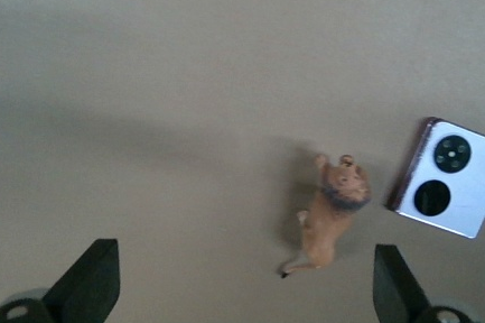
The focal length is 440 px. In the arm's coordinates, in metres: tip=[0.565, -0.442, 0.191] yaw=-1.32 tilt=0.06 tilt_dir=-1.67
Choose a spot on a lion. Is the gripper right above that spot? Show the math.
Lion: at (333, 213)
Where the gripper would land: (249, 155)
Gap right in the image ≈ 0.057 m
Gap up in the image ≈ -0.030 m
Image right, in the arm's axes = (cos(yaw), sin(yaw)) = (cos(-1.32), sin(-1.32)) = (0.248, -0.969)
Image up, in the arm's axes = (-sin(yaw), cos(yaw)) = (0.969, 0.248)
Move = gap right * image right + gap up * image up = 0.057 * (0.248, -0.969) + (-0.030) * (0.969, 0.248) = (-0.015, -0.063) m
Goal = tip + move = (0.565, -0.442) + (-0.015, -0.063) = (0.550, -0.505) m
Length of the move = sqrt((-0.015)^2 + (-0.063)^2) = 0.065 m
Lined up (within 0.02 m)? 0.065 >= 0.02, so no
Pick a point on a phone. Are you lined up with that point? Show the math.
Phone: at (454, 176)
Where the gripper would land: (249, 155)
Gap right in the image ≈ 0.165 m
Gap up in the image ≈ -0.020 m
Image right, in the arm's axes = (cos(yaw), sin(yaw)) = (cos(-1.32), sin(-1.32)) = (0.248, -0.969)
Image up, in the arm's axes = (-sin(yaw), cos(yaw)) = (0.969, 0.248)
Move = gap right * image right + gap up * image up = 0.165 * (0.248, -0.969) + (-0.020) * (0.969, 0.248) = (0.022, -0.165) m
Goal = tip + move = (0.565, -0.442) + (0.022, -0.165) = (0.587, -0.607) m
Length of the move = sqrt(0.022^2 + (-0.165)^2) = 0.166 m
Lined up (within 0.02 m)? 0.166 >= 0.02, so no
